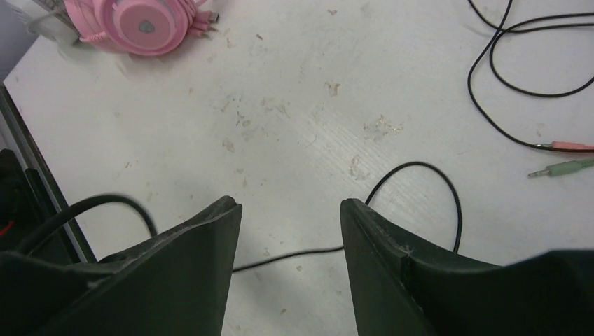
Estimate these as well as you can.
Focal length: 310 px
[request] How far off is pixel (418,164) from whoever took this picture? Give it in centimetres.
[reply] 27.8 centimetres
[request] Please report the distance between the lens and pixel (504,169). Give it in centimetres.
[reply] 25.3 centimetres
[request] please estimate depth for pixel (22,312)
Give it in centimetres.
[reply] 3.5 centimetres
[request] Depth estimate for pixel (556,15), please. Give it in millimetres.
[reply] 265 millimetres
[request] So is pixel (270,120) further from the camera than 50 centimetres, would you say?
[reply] No
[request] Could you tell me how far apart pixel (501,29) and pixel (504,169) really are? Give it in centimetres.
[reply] 12.8 centimetres
